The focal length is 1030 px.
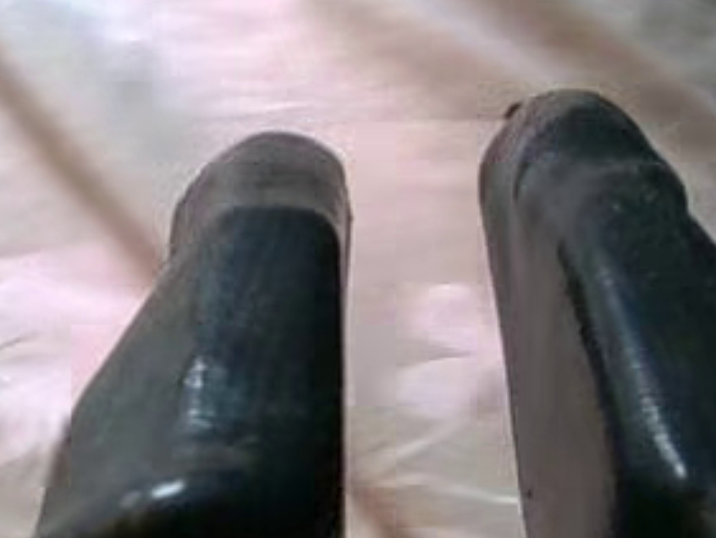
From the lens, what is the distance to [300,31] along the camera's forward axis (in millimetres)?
240

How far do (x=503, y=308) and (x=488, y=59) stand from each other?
0.160 meters

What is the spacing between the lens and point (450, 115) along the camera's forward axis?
0.232 meters

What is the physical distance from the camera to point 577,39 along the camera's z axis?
247mm

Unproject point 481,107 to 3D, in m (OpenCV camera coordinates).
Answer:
(0.028, -0.037, 0.234)

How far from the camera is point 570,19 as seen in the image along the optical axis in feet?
0.814

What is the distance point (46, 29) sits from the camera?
0.240m

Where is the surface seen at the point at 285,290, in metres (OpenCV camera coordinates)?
(-0.005, 0.001, 0.067)

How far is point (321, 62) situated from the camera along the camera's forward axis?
0.236 meters

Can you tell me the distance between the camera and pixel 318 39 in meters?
0.239

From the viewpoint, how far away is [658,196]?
74 mm

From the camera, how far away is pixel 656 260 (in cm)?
6.7

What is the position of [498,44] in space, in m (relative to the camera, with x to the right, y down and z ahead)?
(0.033, -0.054, 0.242)
